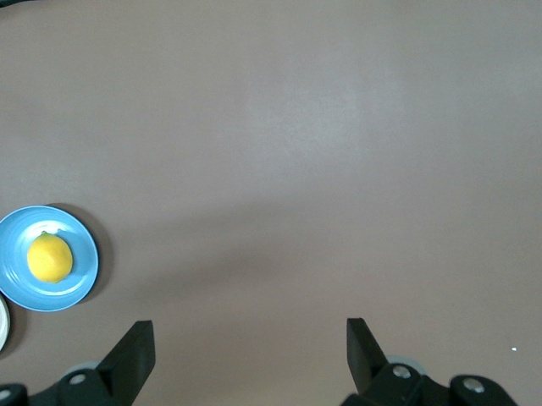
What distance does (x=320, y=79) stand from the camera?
1.882 ft

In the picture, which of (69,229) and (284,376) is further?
(284,376)

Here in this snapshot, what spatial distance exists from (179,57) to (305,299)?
495 millimetres

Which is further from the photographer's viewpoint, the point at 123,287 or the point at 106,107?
the point at 123,287

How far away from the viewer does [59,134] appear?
0.58 metres

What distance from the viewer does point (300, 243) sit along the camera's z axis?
0.61 meters

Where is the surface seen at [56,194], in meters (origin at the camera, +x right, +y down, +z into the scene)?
(-0.400, -0.019, 0.599)

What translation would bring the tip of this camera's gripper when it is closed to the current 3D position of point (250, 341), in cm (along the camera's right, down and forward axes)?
(-3.3, 20.7, 47.1)

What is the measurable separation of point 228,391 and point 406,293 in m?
0.40

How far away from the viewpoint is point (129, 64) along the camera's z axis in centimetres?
57.0

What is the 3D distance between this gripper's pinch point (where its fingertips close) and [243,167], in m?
0.45

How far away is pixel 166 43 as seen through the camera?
56.6cm

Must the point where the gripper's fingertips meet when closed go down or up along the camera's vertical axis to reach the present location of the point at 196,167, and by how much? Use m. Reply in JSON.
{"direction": "up", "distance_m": 0.127}

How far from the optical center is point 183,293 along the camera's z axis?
623mm

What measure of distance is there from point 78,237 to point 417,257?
2.068 feet

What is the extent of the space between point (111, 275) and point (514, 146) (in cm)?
78.3

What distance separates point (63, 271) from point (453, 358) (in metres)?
0.75

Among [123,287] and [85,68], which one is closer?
[85,68]

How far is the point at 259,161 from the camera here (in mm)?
591

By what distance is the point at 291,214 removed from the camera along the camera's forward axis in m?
0.60

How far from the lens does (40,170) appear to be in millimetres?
594

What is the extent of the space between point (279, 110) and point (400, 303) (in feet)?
1.41

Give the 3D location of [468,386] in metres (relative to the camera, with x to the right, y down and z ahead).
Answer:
(0.057, 0.054, 0.095)

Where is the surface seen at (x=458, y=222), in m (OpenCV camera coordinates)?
(0.345, 0.035, 0.606)

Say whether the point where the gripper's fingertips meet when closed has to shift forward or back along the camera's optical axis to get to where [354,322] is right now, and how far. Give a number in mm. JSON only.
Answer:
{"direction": "back", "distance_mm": 21}
